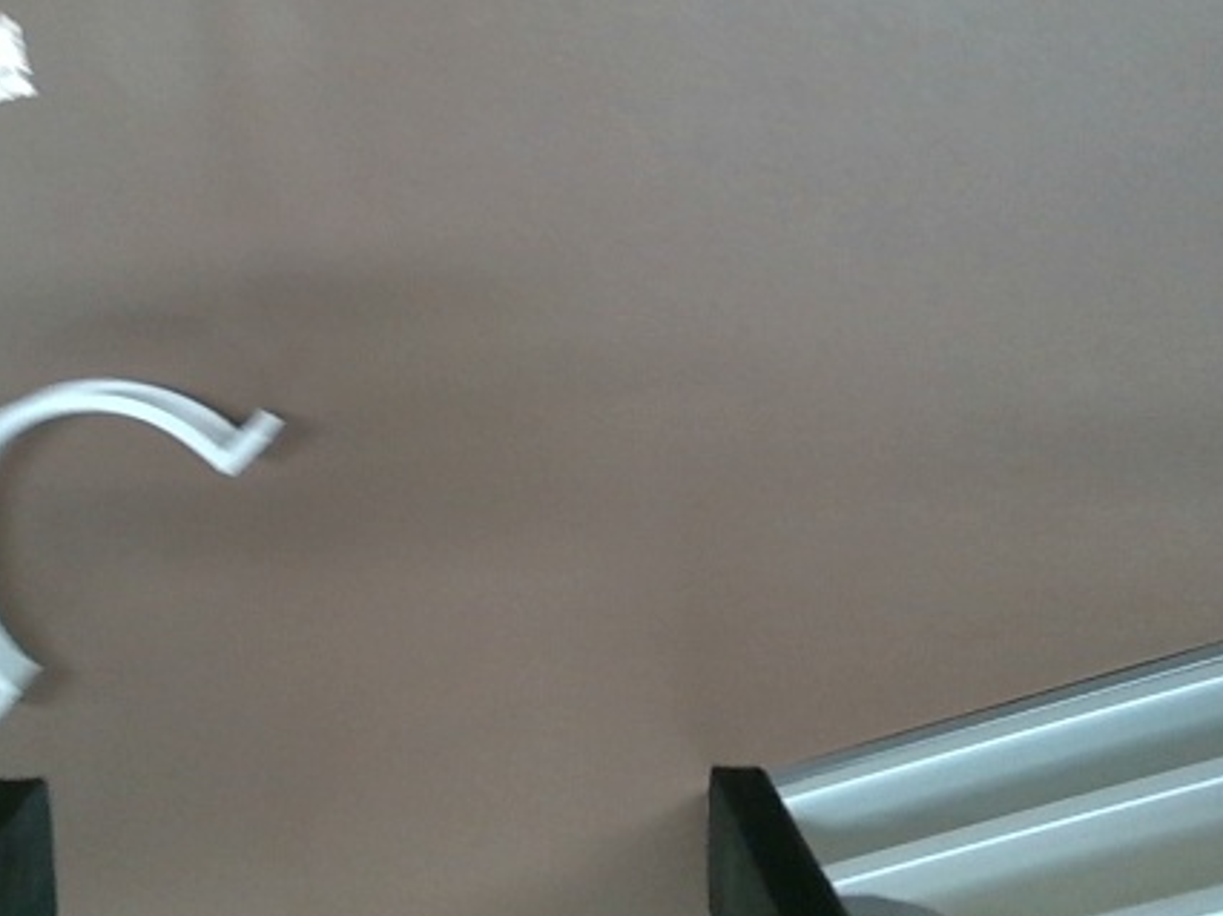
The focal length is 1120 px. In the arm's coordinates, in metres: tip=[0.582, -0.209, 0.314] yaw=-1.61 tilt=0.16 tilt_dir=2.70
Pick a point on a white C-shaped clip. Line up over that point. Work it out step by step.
White C-shaped clip: pixel (228, 446)
Where the gripper would land: (480, 340)
Error right in the image: about -0.109 m
Error up in the image: about -0.044 m
Image right, in the arm's axes = (cos(yaw), sin(yaw)) = (cos(-1.61), sin(-1.61)) = (-0.039, -0.999)
Image up, in the arm's axes = (-sin(yaw), cos(yaw)) = (0.999, -0.039)
Move = error right * image right + error up * image up = -0.109 * (-0.039, -0.999) + (-0.044) * (0.999, -0.039) = (-0.040, 0.111) m
New position = tip + move = (0.582, -0.209) + (-0.040, 0.111) = (0.542, -0.098) m
Distance to move = sqrt((-0.040)^2 + 0.111^2) = 0.118 m
Already lined up (within 0.02 m)? 0.118 >= 0.02, so no
